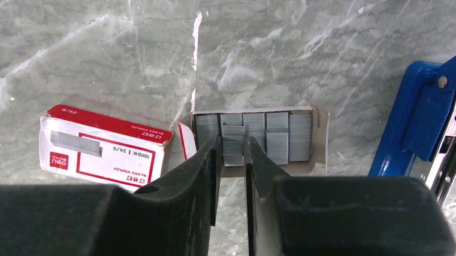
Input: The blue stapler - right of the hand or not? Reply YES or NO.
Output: YES
